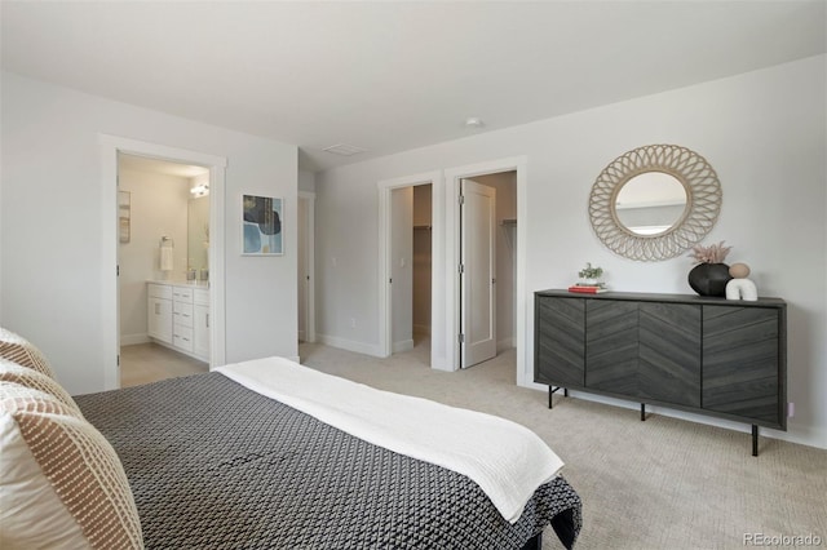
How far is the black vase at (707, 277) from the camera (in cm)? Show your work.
Edge pixels: (687, 278), (732, 278)
Real size ~ 29.1 cm
Apparent size = 732 - 687 = 45 px
Focal length ~ 420 px
Depth = focal length * real size / apparent size = 420 * 29.1 / 45 = 271.6 cm
